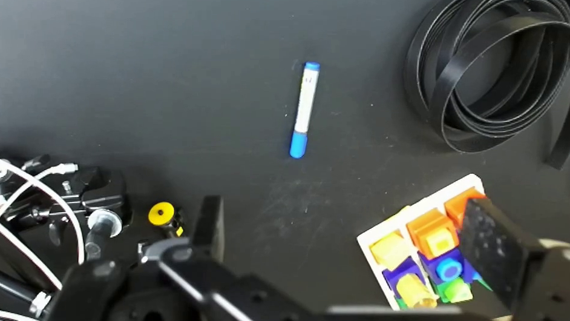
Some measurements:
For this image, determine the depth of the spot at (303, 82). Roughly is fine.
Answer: About 560 millimeters.
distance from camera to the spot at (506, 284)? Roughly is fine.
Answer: Approximately 136 millimeters.
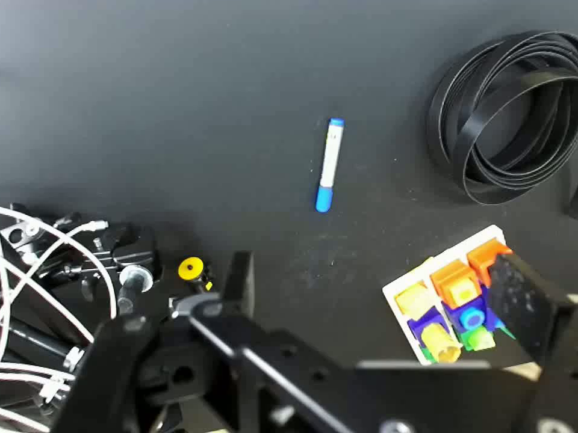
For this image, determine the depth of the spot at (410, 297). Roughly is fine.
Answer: About 716 millimeters.
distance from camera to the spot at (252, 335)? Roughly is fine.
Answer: Approximately 99 millimeters.
